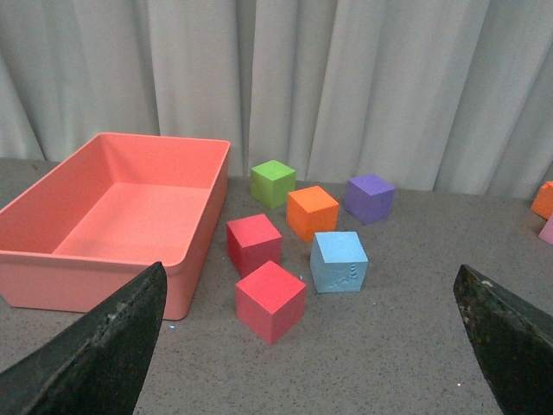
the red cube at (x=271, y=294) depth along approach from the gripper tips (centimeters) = 20.5
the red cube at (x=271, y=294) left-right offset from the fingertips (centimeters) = 1.5 left
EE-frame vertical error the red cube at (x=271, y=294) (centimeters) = 20.1 down
